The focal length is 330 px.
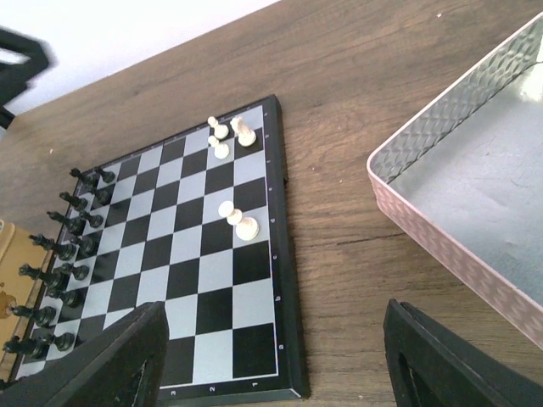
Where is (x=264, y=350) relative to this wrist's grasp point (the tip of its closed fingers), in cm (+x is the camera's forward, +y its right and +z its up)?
(12.2, -0.5, -6.3)

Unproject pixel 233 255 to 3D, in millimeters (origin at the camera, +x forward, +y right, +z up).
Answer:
(265, -29, -42)

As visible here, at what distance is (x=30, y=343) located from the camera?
0.294m

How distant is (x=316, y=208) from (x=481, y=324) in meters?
0.137

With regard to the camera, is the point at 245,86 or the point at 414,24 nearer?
the point at 414,24

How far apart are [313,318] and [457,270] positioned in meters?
0.098

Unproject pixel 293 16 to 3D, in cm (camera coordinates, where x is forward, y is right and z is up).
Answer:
(44.7, 3.2, 25.5)

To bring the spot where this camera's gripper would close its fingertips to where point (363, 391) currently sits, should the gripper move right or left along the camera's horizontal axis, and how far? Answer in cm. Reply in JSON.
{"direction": "right", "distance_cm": 5.5}

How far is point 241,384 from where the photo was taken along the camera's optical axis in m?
0.212

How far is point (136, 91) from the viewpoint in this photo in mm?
530

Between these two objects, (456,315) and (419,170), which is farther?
(419,170)

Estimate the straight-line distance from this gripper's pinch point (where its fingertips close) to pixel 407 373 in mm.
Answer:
36

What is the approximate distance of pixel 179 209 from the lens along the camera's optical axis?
31.9 centimetres

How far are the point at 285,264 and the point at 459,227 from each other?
12.1cm

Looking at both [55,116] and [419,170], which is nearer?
[419,170]

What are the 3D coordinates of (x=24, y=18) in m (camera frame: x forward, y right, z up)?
(0.561, -0.420, 0.316)

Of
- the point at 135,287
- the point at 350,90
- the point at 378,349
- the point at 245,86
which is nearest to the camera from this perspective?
the point at 378,349

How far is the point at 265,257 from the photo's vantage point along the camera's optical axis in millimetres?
252

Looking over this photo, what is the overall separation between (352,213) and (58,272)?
301 millimetres

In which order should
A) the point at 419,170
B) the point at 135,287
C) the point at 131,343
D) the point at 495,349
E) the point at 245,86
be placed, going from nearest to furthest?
the point at 131,343 → the point at 495,349 → the point at 419,170 → the point at 135,287 → the point at 245,86

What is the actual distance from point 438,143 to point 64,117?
623 millimetres

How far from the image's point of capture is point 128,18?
55.2cm

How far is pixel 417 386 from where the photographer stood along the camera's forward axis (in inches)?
3.11

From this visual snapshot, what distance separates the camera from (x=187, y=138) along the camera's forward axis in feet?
1.229

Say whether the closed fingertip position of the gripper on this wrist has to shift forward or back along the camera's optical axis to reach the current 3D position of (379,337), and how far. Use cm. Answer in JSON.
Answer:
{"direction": "forward", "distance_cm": 11.3}

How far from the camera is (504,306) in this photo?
6.84 inches
